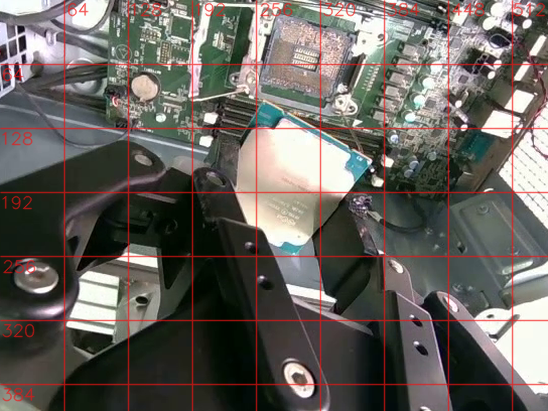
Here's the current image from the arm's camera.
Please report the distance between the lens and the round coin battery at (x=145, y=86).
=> The camera is 300 mm from the round coin battery at (x=145, y=86).
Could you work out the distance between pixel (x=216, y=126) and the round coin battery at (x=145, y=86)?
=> About 61 mm.
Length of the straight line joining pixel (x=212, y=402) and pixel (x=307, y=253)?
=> Roughly 206 mm in a straight line.
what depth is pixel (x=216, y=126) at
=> I'd estimate 318 mm.
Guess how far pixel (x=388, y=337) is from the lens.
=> Estimated at 89 mm.
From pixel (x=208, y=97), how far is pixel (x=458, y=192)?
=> roughly 222 mm
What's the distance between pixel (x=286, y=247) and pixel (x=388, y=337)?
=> I'd say 72 mm.
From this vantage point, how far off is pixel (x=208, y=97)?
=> Roughly 310 mm.
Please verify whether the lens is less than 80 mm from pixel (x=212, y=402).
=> Yes
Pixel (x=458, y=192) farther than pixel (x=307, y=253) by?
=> 76 mm, approximately.
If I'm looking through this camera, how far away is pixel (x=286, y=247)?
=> 156 mm or so.
